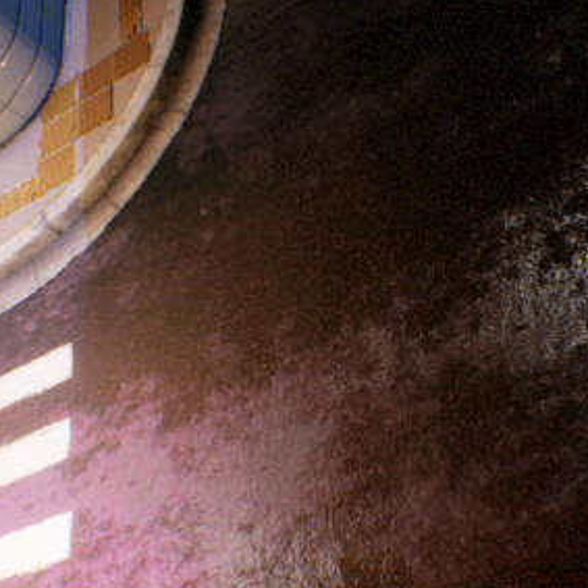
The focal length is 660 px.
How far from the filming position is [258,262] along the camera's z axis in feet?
17.8

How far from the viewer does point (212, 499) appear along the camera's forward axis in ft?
15.5

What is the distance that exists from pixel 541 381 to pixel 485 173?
63.0 inches

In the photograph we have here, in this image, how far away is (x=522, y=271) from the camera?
409 centimetres

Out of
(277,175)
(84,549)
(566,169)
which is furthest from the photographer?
(277,175)

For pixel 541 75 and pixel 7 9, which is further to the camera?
pixel 7 9

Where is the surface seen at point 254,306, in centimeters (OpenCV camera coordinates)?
(-26, 10, 525)

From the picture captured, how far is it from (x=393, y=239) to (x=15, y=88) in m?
4.89

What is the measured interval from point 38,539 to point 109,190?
128 inches

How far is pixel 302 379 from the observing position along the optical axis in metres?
4.71

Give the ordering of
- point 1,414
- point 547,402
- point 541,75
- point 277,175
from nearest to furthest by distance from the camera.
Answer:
point 547,402
point 541,75
point 277,175
point 1,414

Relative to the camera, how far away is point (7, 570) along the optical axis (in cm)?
554

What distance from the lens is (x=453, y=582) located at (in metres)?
3.56

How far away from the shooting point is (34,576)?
17.5 ft

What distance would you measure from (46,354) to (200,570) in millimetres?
2760

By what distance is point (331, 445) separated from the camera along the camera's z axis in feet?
14.3

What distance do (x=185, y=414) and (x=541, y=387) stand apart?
2.69 m

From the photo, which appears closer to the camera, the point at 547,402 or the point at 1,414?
the point at 547,402

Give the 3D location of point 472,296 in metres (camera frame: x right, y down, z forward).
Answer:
(1.19, 0.02, 4.22)

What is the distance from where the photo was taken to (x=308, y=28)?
20.8 feet

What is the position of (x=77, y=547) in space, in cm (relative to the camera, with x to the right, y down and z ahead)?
(-156, 190, 523)

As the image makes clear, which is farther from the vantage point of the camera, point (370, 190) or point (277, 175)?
point (277, 175)

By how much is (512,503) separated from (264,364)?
2094mm
